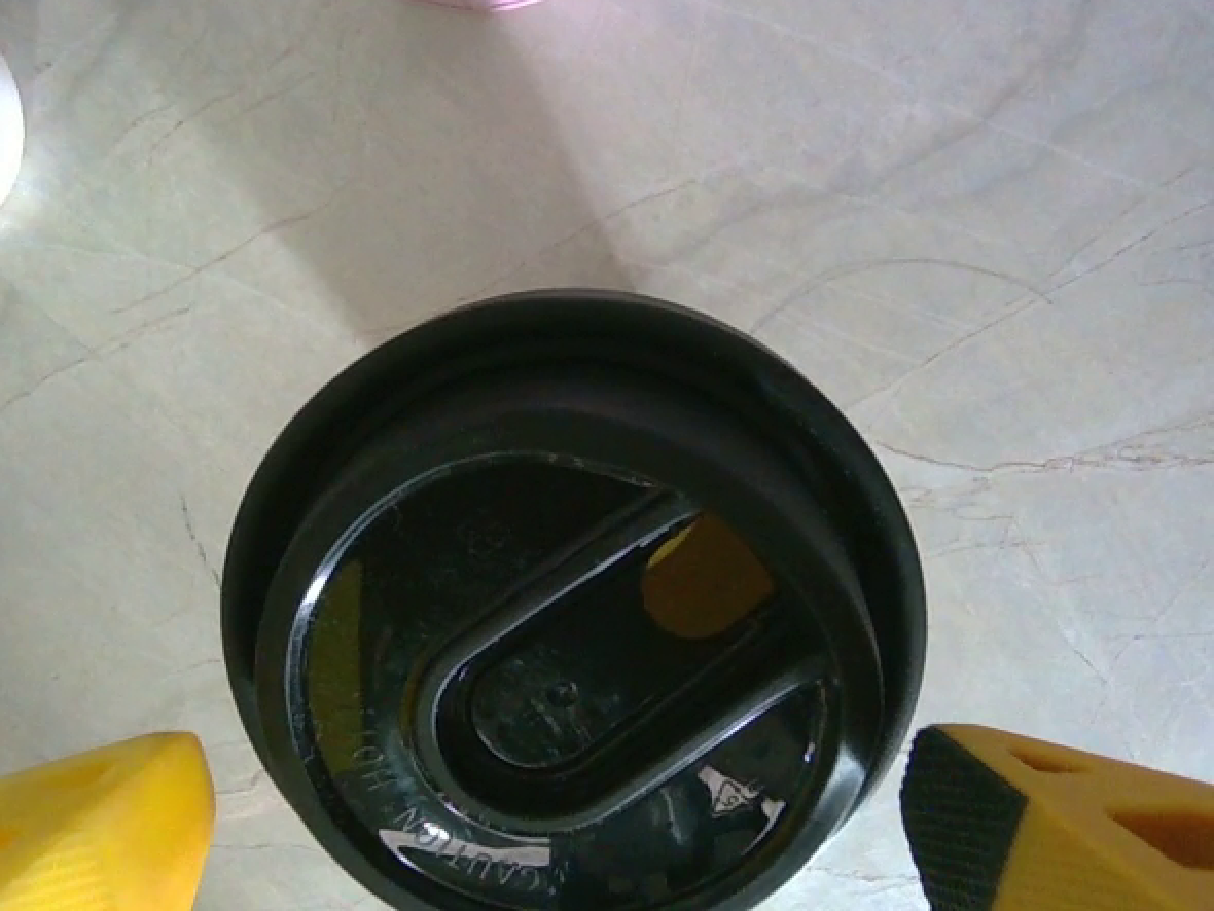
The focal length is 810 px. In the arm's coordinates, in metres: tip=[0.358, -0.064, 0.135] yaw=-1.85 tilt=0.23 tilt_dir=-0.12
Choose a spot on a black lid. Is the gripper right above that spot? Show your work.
Black lid: pixel (575, 611)
Where the gripper would land: (559, 774)
Error right in the picture ≈ 0.002 m
Error up in the picture ≈ 0.020 m
Picture right, in the arm's axes = (cos(yaw), sin(yaw)) = (cos(-1.85), sin(-1.85)) = (-0.276, -0.961)
Picture up, in the arm's axes = (-sin(yaw), cos(yaw)) = (0.961, -0.276)
Move = error right * picture right + error up * picture up = 0.002 * (-0.276, -0.961) + 0.020 * (0.961, -0.276) = (0.019, -0.007) m
New position = tip + move = (0.358, -0.064) + (0.019, -0.007) = (0.377, -0.071) m
Length of the move = sqrt(0.019^2 + (-0.007)^2) = 0.02025 m
Lined up (within 0.02 m)? 0.02025 >= 0.02, so no
